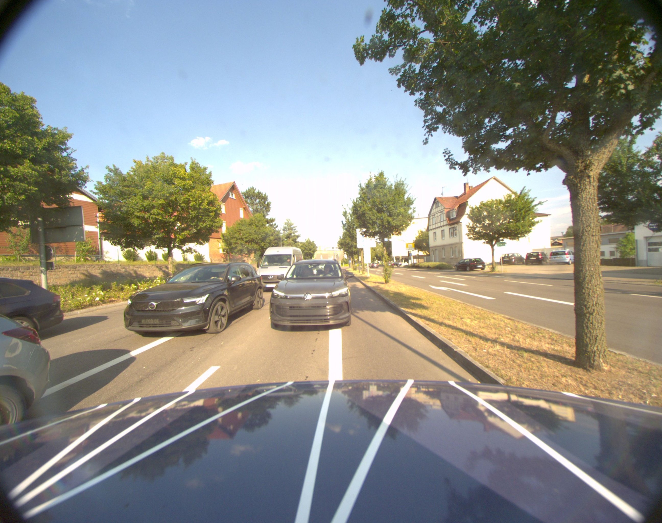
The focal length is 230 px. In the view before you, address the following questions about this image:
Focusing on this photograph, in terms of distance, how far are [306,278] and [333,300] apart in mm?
2527

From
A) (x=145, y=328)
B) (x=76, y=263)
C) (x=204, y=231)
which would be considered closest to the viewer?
(x=145, y=328)

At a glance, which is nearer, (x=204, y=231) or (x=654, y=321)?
(x=654, y=321)

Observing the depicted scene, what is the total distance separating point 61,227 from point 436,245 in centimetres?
4285

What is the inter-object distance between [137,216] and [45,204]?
4441mm

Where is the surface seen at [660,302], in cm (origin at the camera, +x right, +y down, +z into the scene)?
(1061, 124, 751)

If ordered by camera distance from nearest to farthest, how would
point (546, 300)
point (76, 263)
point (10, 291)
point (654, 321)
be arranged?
point (10, 291) < point (654, 321) < point (546, 300) < point (76, 263)

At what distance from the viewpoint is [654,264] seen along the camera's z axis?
21.0 metres

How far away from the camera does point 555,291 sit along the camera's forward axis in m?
10.5

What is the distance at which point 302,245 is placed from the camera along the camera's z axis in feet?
162

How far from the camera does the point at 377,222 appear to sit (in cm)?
1164

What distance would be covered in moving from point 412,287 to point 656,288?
33.5 ft

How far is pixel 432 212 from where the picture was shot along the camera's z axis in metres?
41.6

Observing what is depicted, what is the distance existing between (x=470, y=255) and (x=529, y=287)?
74.0 feet

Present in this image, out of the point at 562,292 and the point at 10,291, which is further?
the point at 562,292

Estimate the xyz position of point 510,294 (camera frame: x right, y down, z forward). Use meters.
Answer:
(7.80, 1.31, 10.20)

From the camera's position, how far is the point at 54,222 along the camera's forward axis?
9.29 m

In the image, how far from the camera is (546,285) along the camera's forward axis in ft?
40.6

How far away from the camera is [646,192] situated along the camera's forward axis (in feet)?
36.7

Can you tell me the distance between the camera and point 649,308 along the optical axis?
687 centimetres

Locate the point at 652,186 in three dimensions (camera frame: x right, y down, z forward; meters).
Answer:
(14.56, -3.53, 10.58)

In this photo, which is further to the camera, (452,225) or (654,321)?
(452,225)

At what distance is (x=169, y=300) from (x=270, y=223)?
133ft
